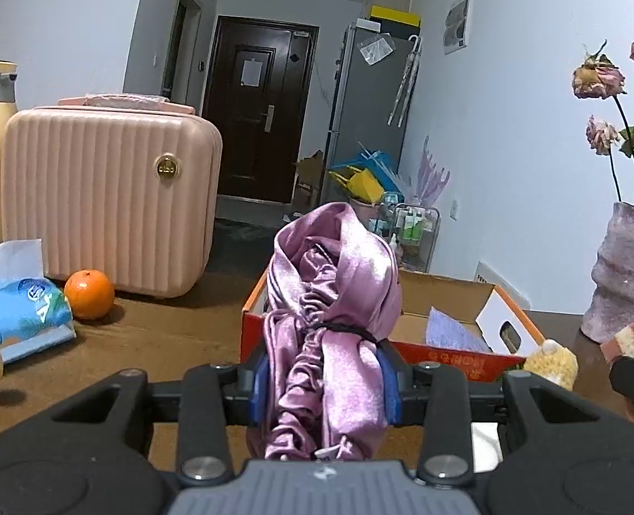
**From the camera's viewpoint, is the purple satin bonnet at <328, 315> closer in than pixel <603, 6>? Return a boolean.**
true

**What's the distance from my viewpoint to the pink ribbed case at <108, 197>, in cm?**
It's about 46.1 cm away.

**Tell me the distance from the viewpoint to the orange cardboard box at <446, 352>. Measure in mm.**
It's about 376 mm away.

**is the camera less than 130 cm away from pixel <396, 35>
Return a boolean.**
false

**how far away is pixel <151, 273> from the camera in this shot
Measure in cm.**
Pixel <151, 273> sits about 49.6 cm away.

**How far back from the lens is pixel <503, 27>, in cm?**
About 148.4 cm.

